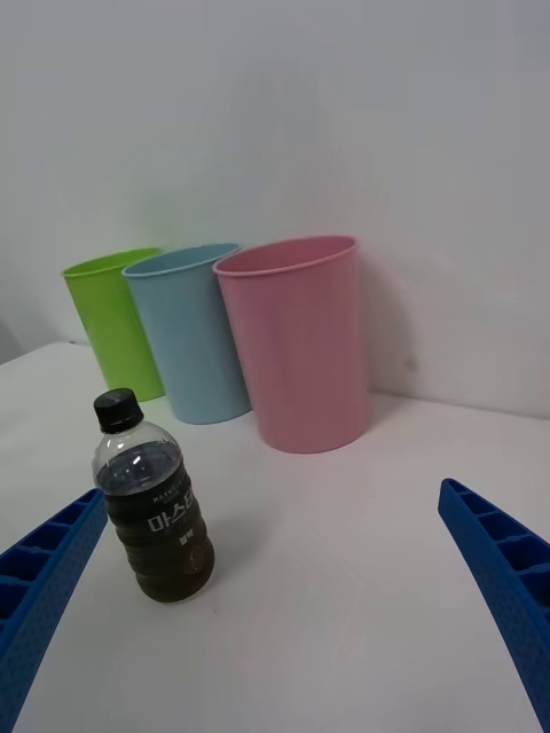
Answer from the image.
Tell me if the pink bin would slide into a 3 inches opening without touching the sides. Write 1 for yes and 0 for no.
0
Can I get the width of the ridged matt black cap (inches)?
1.1 inches
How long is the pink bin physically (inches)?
10.4 inches
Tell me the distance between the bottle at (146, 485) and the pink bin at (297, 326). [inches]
8.6 inches
